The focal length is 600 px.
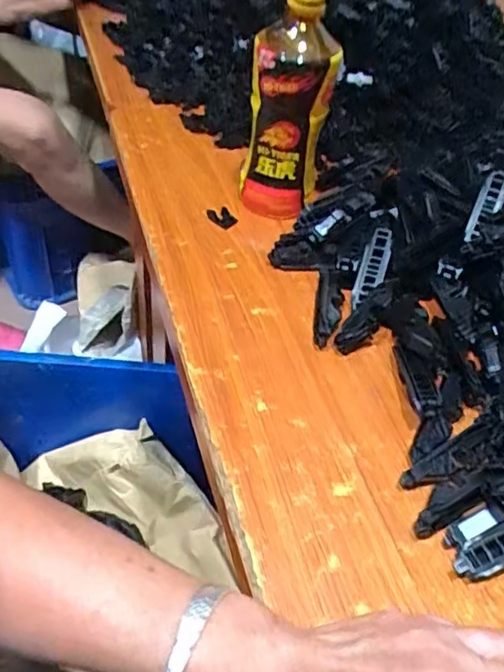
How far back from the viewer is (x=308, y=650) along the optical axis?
26.7cm

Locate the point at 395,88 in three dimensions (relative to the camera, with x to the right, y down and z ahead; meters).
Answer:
(0.158, -0.272, 0.648)

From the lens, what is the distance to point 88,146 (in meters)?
1.382

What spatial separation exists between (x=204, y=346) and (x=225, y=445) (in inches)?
3.30

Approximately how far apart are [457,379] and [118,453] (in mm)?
530

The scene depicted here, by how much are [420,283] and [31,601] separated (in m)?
0.352

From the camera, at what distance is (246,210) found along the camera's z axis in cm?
56.1

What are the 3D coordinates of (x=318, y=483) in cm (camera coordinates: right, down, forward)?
(4.2, 9.2, 37.9)

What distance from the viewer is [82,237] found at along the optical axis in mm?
1220

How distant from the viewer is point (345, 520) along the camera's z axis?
1.200 feet

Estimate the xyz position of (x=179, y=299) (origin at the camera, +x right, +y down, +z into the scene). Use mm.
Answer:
(-58, -29, 481)

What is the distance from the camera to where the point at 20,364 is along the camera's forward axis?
2.654 ft

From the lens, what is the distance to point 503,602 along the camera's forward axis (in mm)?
341

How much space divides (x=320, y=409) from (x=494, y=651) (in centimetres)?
18.0

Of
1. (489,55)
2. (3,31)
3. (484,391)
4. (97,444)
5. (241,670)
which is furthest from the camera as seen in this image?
(3,31)

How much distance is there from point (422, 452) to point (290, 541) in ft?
0.346

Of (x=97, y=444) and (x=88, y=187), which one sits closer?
(x=97, y=444)

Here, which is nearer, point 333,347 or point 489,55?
point 333,347

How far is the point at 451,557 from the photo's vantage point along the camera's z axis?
1.171ft

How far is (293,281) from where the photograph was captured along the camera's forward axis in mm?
507

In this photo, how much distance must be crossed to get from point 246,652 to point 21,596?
102mm

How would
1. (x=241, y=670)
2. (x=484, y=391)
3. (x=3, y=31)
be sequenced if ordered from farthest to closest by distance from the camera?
(x=3, y=31) → (x=484, y=391) → (x=241, y=670)

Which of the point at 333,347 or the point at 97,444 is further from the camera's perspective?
the point at 97,444
